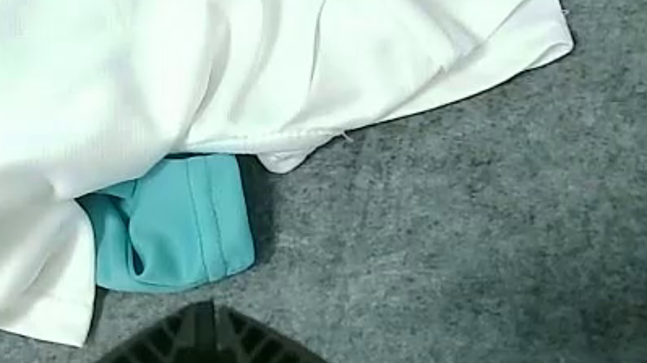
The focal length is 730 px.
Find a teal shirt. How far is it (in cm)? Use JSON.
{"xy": [177, 222], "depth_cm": 25.2}
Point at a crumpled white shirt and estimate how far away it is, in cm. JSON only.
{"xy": [36, 85], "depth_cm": 24.4}
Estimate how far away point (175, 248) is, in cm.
25.1
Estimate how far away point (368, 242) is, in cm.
25.0
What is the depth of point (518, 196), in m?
0.242
